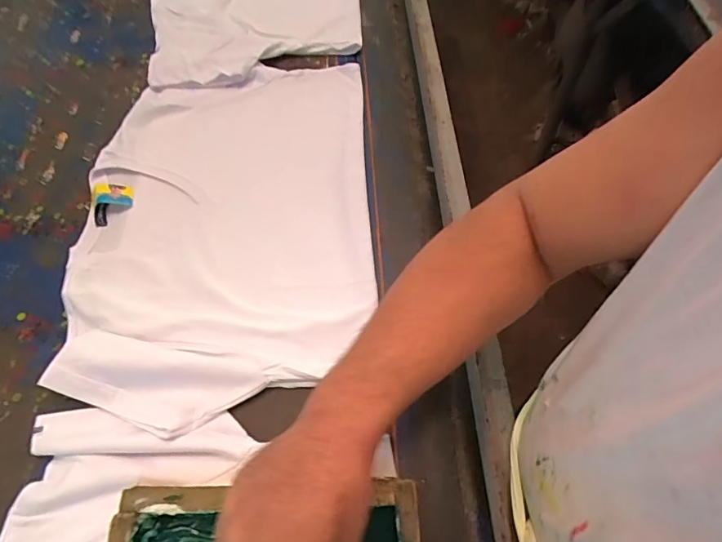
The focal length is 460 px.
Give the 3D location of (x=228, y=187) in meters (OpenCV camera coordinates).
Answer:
(-0.180, -0.114, 0.620)

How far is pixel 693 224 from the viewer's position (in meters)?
0.25

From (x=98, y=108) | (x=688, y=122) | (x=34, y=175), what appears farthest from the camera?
(x=98, y=108)

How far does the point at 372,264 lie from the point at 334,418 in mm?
271

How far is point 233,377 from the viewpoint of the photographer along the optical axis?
477mm

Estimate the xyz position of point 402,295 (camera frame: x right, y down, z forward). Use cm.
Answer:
(3.2, 1.9, 35.3)

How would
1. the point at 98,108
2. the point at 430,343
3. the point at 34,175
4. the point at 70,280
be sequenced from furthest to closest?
the point at 98,108 > the point at 34,175 > the point at 70,280 > the point at 430,343

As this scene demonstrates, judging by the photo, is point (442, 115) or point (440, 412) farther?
point (442, 115)

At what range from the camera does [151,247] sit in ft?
1.92

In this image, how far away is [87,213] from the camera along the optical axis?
24.21 inches

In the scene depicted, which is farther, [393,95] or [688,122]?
[393,95]

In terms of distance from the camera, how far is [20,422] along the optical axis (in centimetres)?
48.5

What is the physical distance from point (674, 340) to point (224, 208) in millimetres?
510

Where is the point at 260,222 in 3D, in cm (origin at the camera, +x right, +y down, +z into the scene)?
(-12.8, -6.2, 58.6)

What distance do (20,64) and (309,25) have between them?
50.5 centimetres

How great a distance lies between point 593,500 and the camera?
30.8cm

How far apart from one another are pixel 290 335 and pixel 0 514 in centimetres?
32.3

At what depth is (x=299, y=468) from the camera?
0.961ft

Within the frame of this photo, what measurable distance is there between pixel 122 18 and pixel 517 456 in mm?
964

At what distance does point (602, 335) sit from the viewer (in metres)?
0.32

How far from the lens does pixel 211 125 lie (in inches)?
26.22

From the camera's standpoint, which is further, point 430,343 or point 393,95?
point 393,95

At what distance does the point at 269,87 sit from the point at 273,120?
82 millimetres
